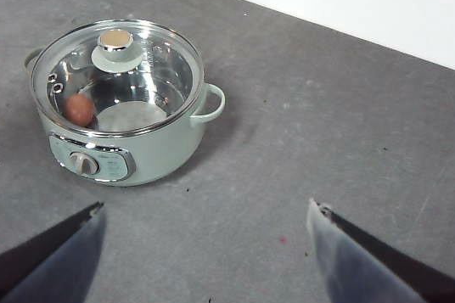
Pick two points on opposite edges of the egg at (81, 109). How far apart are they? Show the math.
Physical span ≈ 4.8 cm
Edge pixels: (64, 106), (94, 112)
Span in the image = √((94 − 64)² + (112 − 106)²) = 31 px
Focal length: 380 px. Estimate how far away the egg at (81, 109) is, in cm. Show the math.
Distance from the camera = focal length × physical span ÷ span in the image = 380 × 4.8 ÷ 31 = 58.8 cm
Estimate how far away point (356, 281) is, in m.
0.102
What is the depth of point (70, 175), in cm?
58.5
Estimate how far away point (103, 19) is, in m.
0.814
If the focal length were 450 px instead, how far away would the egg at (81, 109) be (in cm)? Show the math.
Distance from the camera = focal length × physical span ÷ span in the image = 450 × 4.8 ÷ 31 = 69.7 cm
